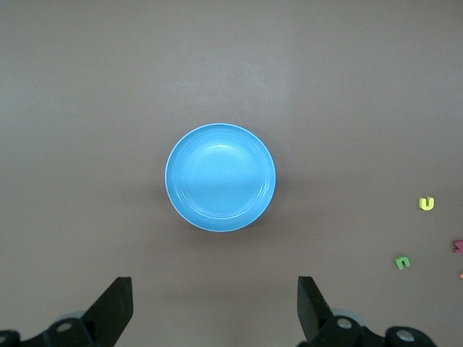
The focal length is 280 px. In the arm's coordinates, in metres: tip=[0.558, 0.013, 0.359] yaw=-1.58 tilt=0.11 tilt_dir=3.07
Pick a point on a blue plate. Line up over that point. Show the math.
Blue plate: at (221, 178)
Going straight down, the gripper lands at: (229, 172)
Gap right in the image ~ -0.017 m
Gap up in the image ~ -0.012 m
Image right, in the arm's axes = (cos(yaw), sin(yaw)) = (cos(-1.58), sin(-1.58)) = (-0.009, -1.000)
Image up, in the arm's axes = (-sin(yaw), cos(yaw)) = (1.000, -0.009)
Move = gap right * image right + gap up * image up = -0.017 * (-0.009, -1.000) + (-0.012) * (1.000, -0.009) = (-0.012, 0.017) m
Target = tip + move = (0.558, 0.013) + (-0.012, 0.017) = (0.546, 0.030) m
Distance to move = sqrt((-0.012)**2 + 0.017**2) = 0.021 m
Already lined up (within 0.02 m)? 0.021 >= 0.02, so no
